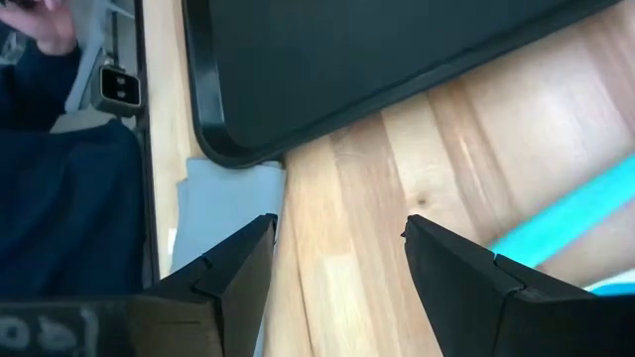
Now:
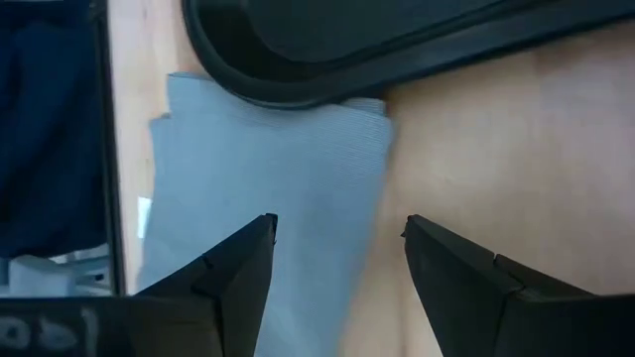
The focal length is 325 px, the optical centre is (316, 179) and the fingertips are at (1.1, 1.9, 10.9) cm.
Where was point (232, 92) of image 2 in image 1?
[217, 164]
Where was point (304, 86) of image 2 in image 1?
[249, 157]
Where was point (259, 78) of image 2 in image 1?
[229, 155]
